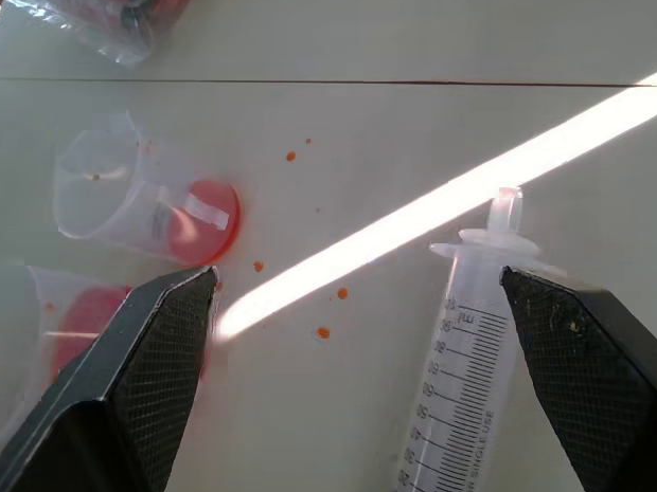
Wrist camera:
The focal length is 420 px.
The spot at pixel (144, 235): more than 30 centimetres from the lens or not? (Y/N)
N

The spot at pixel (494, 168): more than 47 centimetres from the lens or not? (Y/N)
N

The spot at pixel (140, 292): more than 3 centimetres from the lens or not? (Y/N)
Y

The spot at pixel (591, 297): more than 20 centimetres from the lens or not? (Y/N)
N

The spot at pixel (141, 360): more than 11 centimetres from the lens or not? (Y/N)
N

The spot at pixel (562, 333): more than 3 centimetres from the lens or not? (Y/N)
Y

